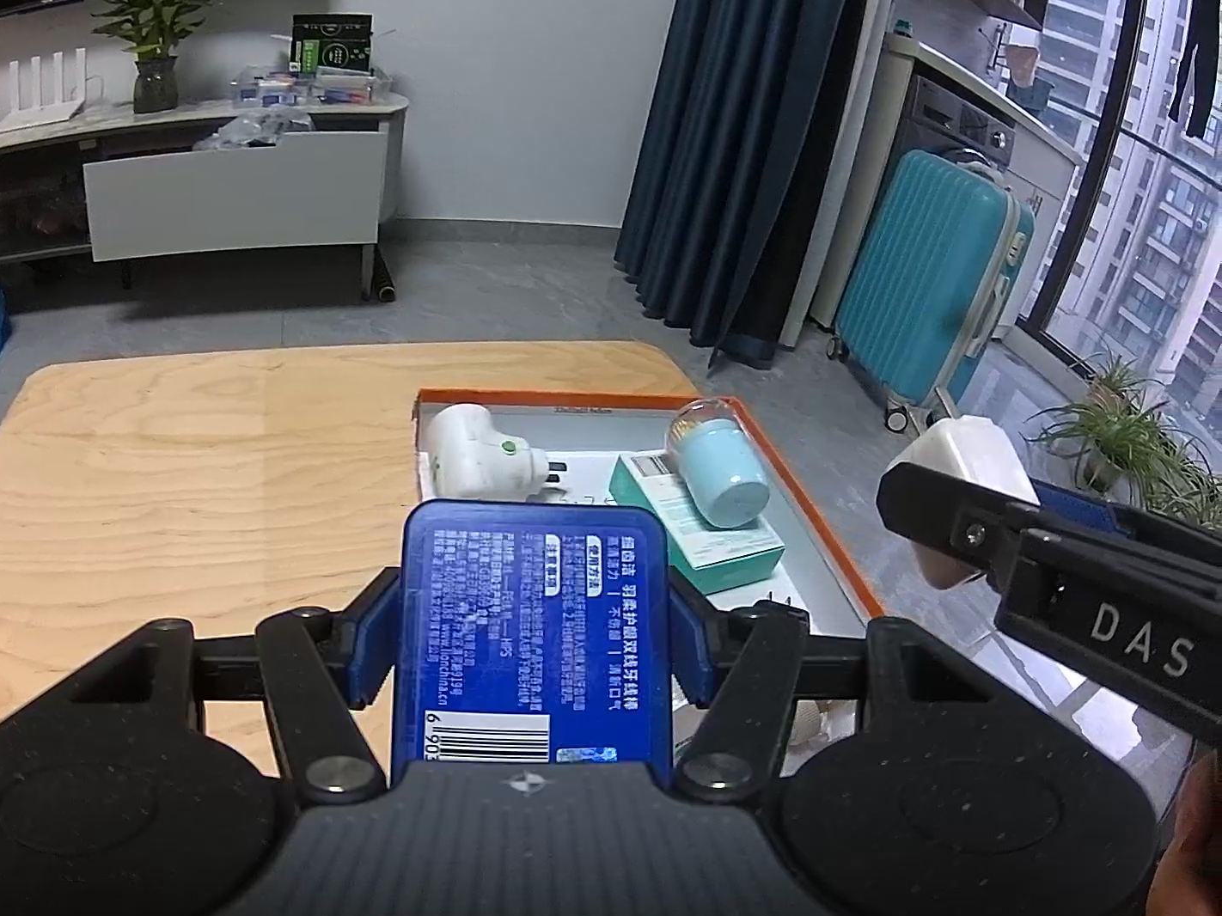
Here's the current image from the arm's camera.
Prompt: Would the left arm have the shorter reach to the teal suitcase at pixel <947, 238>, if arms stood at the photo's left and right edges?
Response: no

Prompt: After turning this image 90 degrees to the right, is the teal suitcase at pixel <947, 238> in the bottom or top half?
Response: bottom

